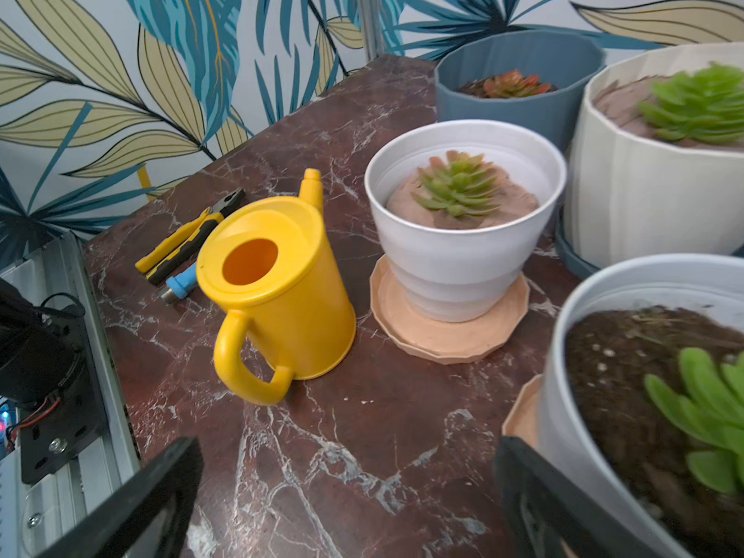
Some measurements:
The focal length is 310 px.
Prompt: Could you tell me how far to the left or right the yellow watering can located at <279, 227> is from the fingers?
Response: left by 4.8 cm

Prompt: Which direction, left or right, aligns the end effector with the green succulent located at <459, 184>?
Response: right

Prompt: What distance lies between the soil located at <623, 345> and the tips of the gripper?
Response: 15.1 cm

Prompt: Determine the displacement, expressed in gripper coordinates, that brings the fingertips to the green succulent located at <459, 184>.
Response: right by 8.0 cm, up by 4.2 cm, forward by 16.4 cm

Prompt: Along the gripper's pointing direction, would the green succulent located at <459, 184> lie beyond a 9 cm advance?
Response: yes

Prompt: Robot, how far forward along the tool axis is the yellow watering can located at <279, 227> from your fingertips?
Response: 15.0 cm

